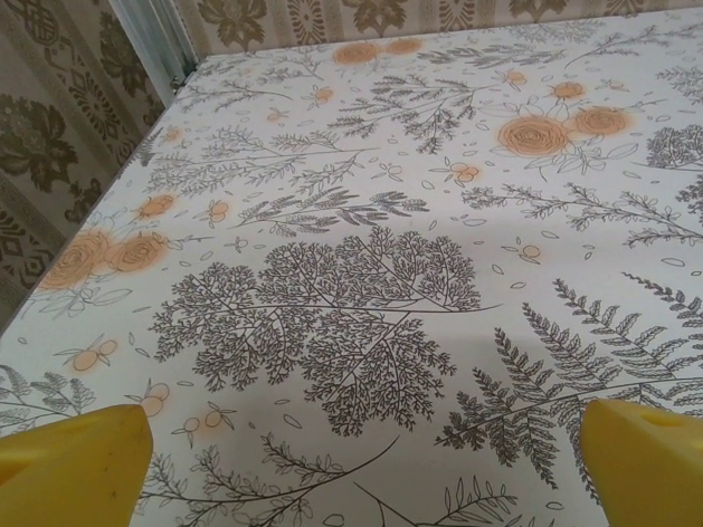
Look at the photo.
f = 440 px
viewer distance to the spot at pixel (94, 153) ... 37.7 centimeters
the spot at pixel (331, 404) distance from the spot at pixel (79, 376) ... 12.1 centimeters
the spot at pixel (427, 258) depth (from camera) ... 21.2 centimeters
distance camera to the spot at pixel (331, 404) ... 17.3 centimeters
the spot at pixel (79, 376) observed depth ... 20.1 centimeters
